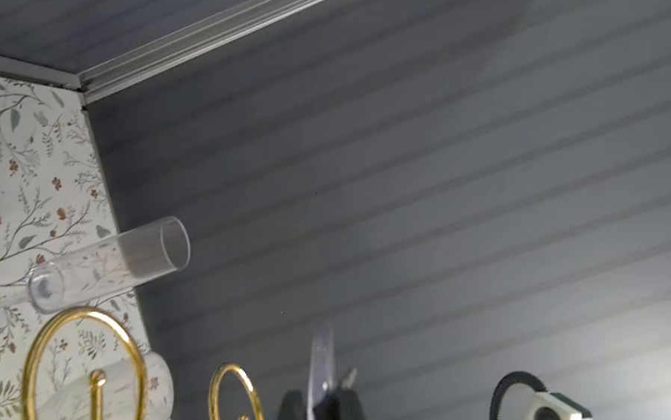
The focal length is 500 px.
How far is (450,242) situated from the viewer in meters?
0.77

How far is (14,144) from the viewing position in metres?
0.61

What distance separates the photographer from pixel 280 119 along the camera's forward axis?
31.38 inches

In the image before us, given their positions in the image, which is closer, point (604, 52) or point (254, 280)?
point (604, 52)

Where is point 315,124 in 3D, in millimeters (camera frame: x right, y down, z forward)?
(-33, -130, 789)

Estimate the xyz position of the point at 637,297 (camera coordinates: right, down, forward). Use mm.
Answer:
(419, 107, 741)

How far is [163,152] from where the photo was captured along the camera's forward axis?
32.75 inches

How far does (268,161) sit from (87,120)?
0.30 m

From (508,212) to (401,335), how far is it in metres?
0.23

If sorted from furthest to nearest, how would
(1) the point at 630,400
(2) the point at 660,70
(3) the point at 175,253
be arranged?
(1) the point at 630,400
(2) the point at 660,70
(3) the point at 175,253

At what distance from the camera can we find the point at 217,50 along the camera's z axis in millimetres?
803

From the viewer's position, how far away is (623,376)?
0.76 meters

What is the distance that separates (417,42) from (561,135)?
244 mm

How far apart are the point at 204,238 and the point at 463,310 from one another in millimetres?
417

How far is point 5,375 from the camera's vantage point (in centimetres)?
53.3

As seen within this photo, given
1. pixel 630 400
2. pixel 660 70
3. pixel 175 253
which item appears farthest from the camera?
pixel 630 400

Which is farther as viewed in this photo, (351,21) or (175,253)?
(351,21)

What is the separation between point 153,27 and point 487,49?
0.51 m

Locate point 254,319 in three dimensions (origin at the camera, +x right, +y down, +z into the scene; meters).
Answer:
(-0.131, 0.157, 0.831)

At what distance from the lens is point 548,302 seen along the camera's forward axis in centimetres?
76.1

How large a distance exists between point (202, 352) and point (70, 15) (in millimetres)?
520

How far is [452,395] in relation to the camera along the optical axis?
31.25 inches

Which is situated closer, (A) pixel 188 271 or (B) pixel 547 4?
(B) pixel 547 4
